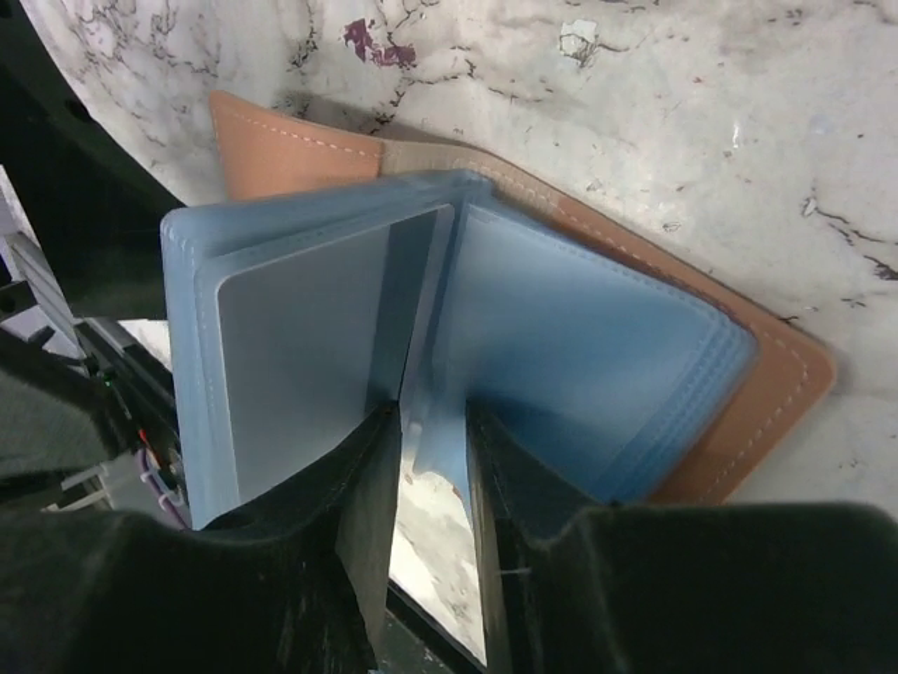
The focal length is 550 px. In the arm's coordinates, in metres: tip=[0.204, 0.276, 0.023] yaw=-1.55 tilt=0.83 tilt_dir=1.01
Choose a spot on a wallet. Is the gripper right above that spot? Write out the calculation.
Wallet: at (647, 364)
Spot straight below the gripper: (448, 403)
Offset right in the picture ≈ 0.053 m
Offset up in the picture ≈ 0.030 m
Picture right, in the arm's axes = (cos(yaw), sin(yaw)) = (cos(-1.55), sin(-1.55)) = (0.021, -1.000)
Picture up, in the arm's axes = (-sin(yaw), cos(yaw)) = (1.000, 0.021)
Move = offset right × picture right + offset up × picture up = 0.053 × (0.021, -1.000) + 0.030 × (1.000, 0.021) = (0.031, -0.052) m
Goal = tip + move = (0.204, 0.276) + (0.031, -0.052) = (0.235, 0.224) m
Distance to move = √(0.031² + (-0.052)²) = 0.061 m
Lined up (within 0.02 m)? 0.061 ≥ 0.02, so no
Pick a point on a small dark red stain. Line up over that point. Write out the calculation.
Small dark red stain: at (394, 55)
Spot straight below the gripper: (448, 403)
Offset right in the picture ≈ -0.019 m
Offset up in the picture ≈ 0.087 m
Picture right, in the arm's axes = (cos(yaw), sin(yaw)) = (cos(-1.55), sin(-1.55)) = (0.021, -1.000)
Picture up, in the arm's axes = (-sin(yaw), cos(yaw)) = (1.000, 0.021)
Move = offset right × picture right + offset up × picture up = -0.019 × (0.021, -1.000) + 0.087 × (1.000, 0.021) = (0.087, 0.021) m
Goal = tip + move = (0.204, 0.276) + (0.087, 0.021) = (0.291, 0.297) m
Distance to move = √(0.087² + 0.021²) = 0.089 m
Lined up before moving (within 0.02 m)? 0.089 ≥ 0.02, so no
